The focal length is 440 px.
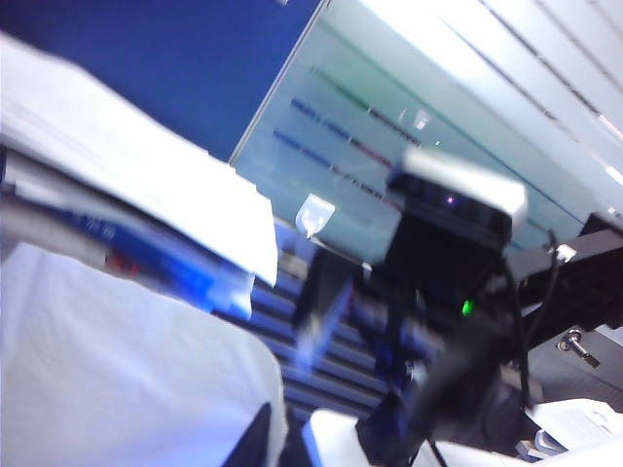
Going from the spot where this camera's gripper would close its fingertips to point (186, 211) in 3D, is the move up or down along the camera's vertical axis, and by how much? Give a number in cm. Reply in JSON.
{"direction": "up", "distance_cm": 6.2}

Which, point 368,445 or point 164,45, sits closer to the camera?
point 368,445

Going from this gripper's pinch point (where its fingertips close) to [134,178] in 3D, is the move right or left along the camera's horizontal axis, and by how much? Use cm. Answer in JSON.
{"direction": "left", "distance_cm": 17.9}

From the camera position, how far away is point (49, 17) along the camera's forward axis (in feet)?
1.811

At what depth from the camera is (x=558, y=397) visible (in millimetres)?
1256

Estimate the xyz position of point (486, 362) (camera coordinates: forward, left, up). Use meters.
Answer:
(0.238, -0.089, -0.068)

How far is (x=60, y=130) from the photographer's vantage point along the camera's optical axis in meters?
0.428

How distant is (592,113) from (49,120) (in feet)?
3.022

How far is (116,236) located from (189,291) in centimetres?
9.6

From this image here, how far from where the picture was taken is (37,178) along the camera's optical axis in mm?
402

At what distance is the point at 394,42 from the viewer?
73.5 centimetres

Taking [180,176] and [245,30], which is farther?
[245,30]

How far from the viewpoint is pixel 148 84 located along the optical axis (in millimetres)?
616

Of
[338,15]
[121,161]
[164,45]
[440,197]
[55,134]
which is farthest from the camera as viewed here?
[338,15]

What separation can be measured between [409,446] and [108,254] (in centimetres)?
38.0

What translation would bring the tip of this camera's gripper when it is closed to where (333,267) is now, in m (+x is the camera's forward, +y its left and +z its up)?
(0.165, -0.017, 0.019)

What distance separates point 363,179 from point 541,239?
1.507ft

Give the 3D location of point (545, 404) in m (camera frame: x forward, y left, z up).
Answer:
(1.193, -0.606, -0.456)

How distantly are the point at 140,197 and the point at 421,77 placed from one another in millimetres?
540

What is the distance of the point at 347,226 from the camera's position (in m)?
0.878

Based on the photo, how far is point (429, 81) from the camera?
30.63 inches

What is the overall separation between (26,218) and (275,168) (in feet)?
1.378

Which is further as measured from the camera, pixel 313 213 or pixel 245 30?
pixel 313 213

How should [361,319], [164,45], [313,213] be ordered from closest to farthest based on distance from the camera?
[361,319] < [164,45] < [313,213]

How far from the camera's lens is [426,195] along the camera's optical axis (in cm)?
23.7

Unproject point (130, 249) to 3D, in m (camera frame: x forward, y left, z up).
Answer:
(0.466, 0.199, -0.016)

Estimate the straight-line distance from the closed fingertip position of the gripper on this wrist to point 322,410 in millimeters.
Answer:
454
